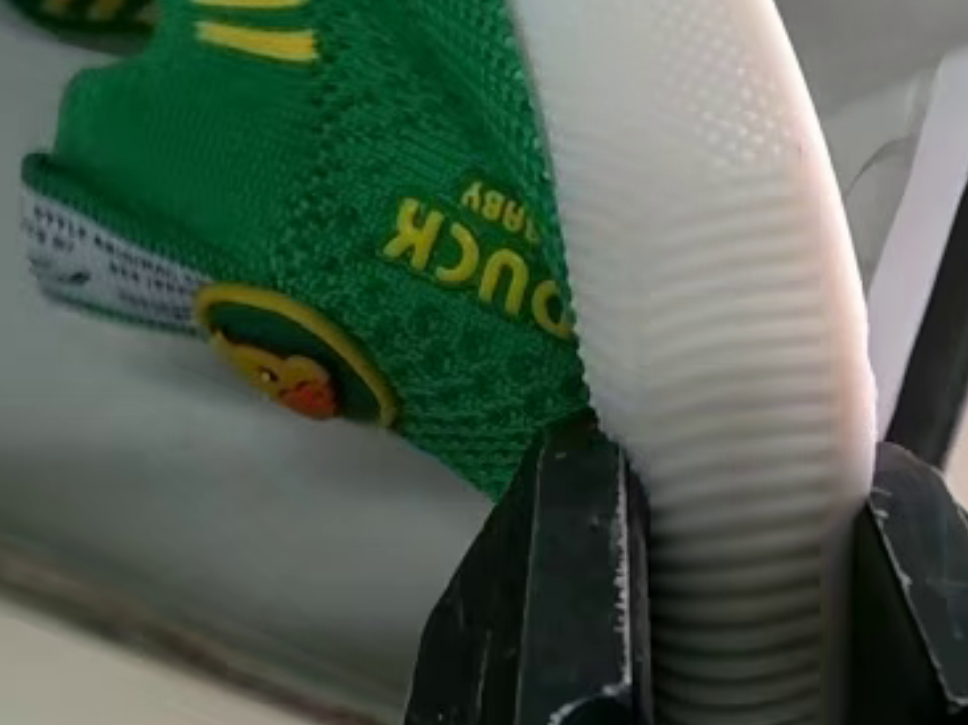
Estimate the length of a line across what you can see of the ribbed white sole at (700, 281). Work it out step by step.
Real size ≈ 2.3 cm
Edges: (575, 311), (851, 245)
Size in pixels = √((851 − 575)² + (311 − 245)²) = 284 px
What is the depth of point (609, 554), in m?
0.07
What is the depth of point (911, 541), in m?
0.07
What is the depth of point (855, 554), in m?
0.08
